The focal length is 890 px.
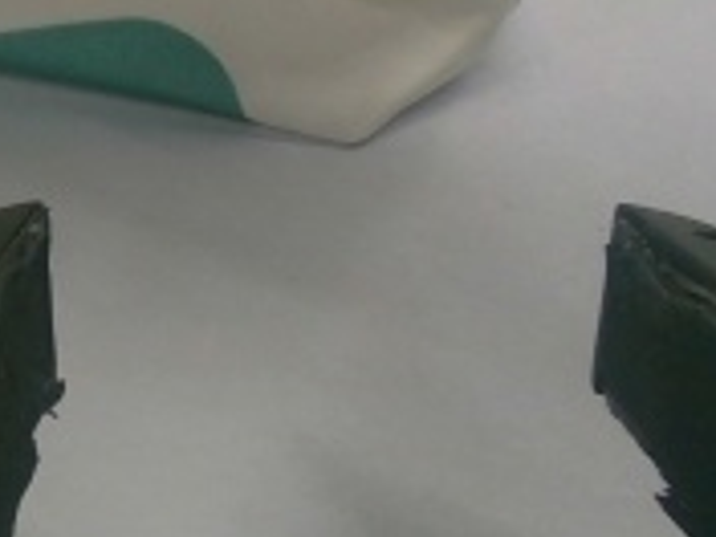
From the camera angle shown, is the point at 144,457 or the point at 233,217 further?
the point at 233,217

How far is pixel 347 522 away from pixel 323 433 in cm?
1.6

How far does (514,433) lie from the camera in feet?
0.519

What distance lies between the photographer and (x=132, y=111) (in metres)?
0.197

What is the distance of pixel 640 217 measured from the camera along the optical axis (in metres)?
0.100

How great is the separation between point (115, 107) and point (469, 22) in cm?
8.1

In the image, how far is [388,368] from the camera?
0.164 m

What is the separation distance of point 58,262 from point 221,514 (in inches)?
2.45

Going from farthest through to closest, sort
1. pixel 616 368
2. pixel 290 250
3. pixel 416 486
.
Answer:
1. pixel 290 250
2. pixel 416 486
3. pixel 616 368

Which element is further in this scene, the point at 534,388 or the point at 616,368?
the point at 534,388

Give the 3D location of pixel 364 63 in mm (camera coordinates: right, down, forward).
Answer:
(1, -43, 183)

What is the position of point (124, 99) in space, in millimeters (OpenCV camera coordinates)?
(-54, -39, 199)

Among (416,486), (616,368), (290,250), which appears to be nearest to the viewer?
(616,368)

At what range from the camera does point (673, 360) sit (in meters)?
0.090

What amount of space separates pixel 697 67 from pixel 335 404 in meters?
0.117

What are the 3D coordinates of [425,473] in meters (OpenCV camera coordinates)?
(0.011, 0.034, 0.153)

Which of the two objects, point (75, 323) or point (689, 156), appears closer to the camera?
point (75, 323)

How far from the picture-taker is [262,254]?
0.176 m

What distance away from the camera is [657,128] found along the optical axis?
0.198 m

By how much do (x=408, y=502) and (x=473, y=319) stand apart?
3.8 centimetres

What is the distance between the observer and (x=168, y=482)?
0.150m

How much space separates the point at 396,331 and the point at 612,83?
8.2 cm

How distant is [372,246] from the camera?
178mm
